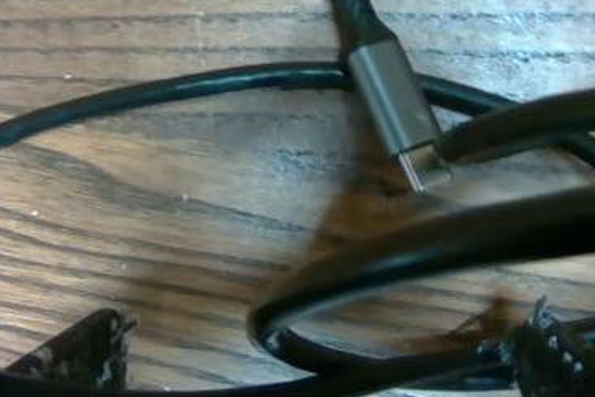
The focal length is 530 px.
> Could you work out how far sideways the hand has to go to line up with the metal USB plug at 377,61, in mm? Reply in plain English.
Around 11 millimeters right.
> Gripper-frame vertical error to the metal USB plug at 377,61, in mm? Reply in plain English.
About 43 millimeters up.
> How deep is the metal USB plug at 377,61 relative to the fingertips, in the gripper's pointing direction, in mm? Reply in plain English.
Around 27 millimeters to go.
